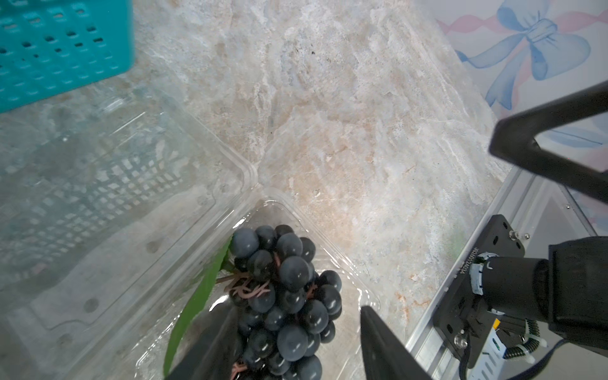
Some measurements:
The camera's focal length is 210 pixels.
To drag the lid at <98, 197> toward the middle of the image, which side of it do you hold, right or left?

right

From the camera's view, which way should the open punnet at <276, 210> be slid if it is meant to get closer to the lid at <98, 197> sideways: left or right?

left

